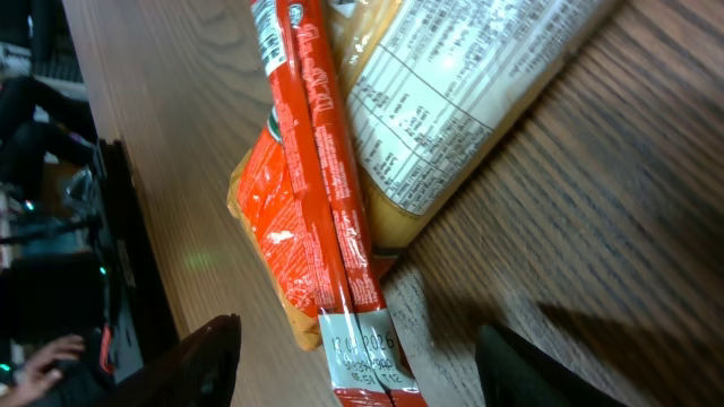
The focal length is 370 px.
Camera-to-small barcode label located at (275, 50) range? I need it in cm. 12.2 cm
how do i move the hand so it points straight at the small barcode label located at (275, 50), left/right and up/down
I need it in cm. left by 2.8 cm / up by 6.7 cm
